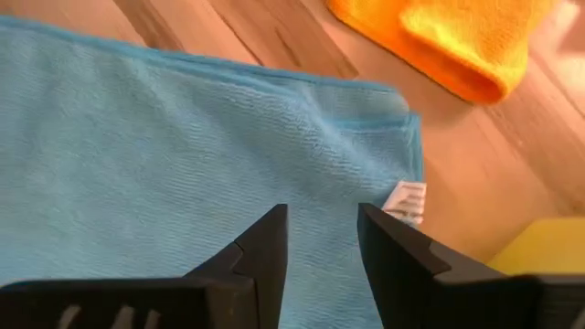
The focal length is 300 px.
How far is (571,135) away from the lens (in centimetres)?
17.1

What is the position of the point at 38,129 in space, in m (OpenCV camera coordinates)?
(-0.146, -0.020, 0.165)

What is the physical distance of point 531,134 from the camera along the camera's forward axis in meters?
0.171

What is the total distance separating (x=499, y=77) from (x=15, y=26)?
268 mm

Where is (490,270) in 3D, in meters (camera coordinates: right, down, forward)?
(0.040, 0.022, 0.062)

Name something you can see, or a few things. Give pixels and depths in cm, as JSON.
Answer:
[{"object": "white label", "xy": [406, 198], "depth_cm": 16.1}]

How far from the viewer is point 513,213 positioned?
6.55 inches

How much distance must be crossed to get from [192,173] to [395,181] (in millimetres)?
113

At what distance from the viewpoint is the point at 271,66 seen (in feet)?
0.562

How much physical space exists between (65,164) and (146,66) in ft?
0.234

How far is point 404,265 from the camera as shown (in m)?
0.070

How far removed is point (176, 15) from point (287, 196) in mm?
124

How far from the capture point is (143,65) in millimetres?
169

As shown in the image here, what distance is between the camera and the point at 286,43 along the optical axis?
173 millimetres

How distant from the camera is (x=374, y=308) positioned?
0.160 metres
